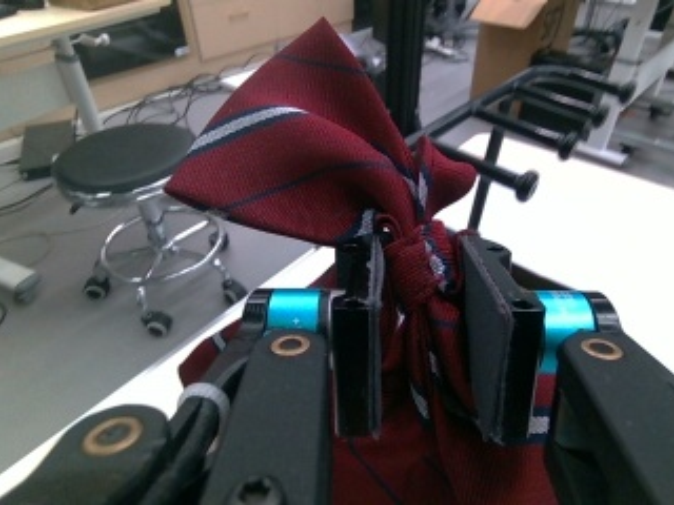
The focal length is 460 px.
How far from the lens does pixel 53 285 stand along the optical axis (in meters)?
1.356

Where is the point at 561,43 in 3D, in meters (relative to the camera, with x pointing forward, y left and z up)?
(2.111, -1.082, 1.012)

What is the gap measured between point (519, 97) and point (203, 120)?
7.142ft

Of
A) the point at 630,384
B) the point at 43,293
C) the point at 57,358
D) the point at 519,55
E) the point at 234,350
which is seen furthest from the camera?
the point at 519,55

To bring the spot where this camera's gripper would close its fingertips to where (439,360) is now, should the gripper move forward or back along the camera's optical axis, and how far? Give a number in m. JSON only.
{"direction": "back", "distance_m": 0.023}

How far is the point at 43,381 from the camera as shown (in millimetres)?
1110

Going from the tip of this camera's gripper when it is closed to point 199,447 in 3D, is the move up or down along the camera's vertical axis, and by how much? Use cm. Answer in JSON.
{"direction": "down", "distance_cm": 1.8}

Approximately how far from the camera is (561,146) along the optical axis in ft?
0.628

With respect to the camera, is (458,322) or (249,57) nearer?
(458,322)

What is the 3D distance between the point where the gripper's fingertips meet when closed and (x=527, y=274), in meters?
0.281

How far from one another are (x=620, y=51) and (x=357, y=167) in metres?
2.014

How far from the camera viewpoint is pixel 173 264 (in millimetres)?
1356

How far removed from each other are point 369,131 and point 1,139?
2446 millimetres

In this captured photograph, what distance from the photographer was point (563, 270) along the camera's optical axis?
39.9 cm

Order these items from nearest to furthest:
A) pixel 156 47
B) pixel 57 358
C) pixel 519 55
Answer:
1. pixel 57 358
2. pixel 519 55
3. pixel 156 47

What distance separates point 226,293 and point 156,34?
174.4 cm

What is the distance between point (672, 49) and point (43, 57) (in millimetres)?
2511

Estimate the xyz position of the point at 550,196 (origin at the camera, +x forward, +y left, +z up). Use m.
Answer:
(0.490, -0.238, 0.062)

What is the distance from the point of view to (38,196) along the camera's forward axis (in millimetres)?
1717

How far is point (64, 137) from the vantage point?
198.1 cm

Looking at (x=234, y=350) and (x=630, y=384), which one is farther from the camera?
(x=234, y=350)

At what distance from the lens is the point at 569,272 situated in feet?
1.302

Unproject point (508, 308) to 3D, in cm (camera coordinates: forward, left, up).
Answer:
(6.9, -2.7, -0.9)

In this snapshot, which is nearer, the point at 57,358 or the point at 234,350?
the point at 234,350

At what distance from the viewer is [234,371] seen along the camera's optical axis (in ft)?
0.231

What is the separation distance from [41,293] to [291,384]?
4.962ft

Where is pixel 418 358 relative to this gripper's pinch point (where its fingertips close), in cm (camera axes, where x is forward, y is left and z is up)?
(-2.1, 0.3, -1.4)
